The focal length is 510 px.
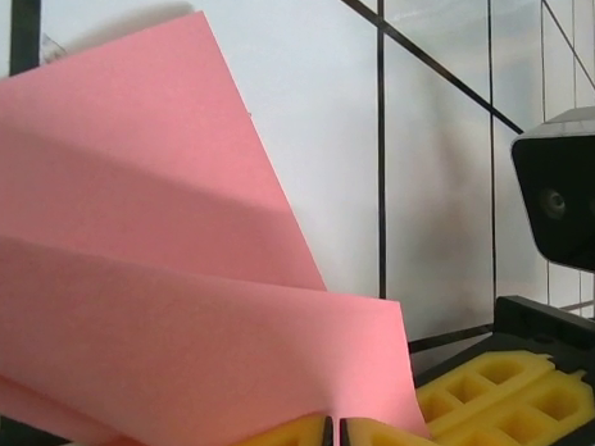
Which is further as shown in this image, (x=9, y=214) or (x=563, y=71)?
(x=563, y=71)

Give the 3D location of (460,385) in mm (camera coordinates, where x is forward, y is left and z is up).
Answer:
(135, -45, -45)

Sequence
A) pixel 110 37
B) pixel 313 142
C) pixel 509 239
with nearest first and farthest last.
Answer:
pixel 110 37, pixel 313 142, pixel 509 239

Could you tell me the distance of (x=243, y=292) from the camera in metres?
0.079

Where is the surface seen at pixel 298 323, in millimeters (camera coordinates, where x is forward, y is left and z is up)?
(86, 0, -17)

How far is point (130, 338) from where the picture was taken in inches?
2.77

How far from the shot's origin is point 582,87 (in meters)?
0.422

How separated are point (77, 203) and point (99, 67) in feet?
0.073

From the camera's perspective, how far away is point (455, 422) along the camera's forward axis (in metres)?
0.118

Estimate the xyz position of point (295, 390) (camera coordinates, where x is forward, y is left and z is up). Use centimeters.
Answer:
(8.6, 0.0, -2.9)

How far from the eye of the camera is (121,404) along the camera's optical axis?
0.231 ft

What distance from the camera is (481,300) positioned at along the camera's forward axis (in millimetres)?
211

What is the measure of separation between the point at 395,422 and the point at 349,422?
0.029m

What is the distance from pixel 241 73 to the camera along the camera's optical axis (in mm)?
110

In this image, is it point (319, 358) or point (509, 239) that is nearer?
point (319, 358)

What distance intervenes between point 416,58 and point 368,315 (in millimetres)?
108

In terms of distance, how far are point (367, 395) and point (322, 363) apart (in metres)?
0.017

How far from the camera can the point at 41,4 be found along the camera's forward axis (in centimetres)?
7.9

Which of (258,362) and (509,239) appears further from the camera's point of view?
(509,239)

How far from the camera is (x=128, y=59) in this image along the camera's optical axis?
0.291ft

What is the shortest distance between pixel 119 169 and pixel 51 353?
3.2cm

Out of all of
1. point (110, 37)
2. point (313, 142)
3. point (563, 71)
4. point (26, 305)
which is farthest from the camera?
point (563, 71)
